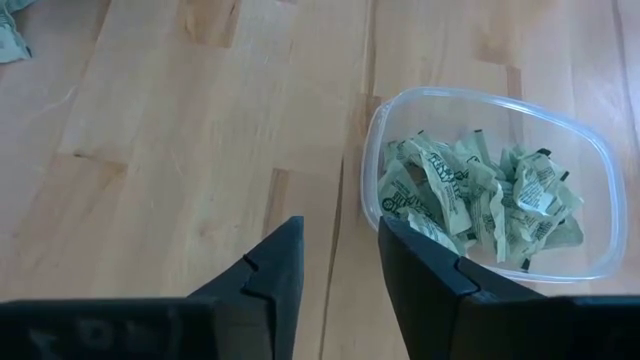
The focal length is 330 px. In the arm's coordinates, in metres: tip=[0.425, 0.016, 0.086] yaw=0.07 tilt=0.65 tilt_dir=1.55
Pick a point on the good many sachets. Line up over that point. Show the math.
Good many sachets: at (470, 195)
Where the gripper would land: (324, 253)
Gap right in the image ≈ 0.076 m
Gap up in the image ≈ 0.028 m
Image right, in the arm's axes = (cos(yaw), sin(yaw)) = (cos(0.07), sin(0.07)) = (0.998, 0.070)
Image up, in the arm's axes = (-sin(yaw), cos(yaw)) = (-0.070, 0.998)
Move = gap right × image right + gap up × image up = 0.076 × (0.998, 0.070) + 0.028 × (-0.070, 0.998) = (0.074, 0.033) m
New position = tip + move = (0.425, 0.016) + (0.074, 0.033) = (0.499, 0.049) m
Distance to move = √(0.074² + 0.033²) = 0.081 m
Lined up before moving (within 0.02 m)? 0.081 ≥ 0.02, so no
